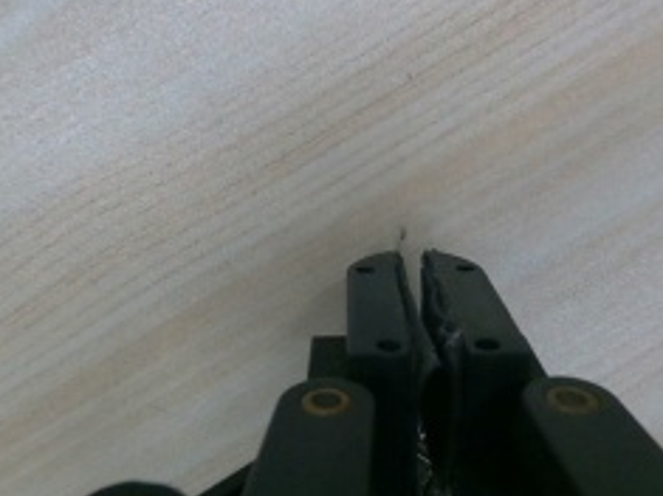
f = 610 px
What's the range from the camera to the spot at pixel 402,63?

Approx. 109mm

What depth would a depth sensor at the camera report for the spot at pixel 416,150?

Approx. 113mm

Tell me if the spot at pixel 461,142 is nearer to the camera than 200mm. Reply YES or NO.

YES

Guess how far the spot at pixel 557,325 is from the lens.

Approx. 120mm

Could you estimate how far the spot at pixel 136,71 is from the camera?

Approx. 109mm

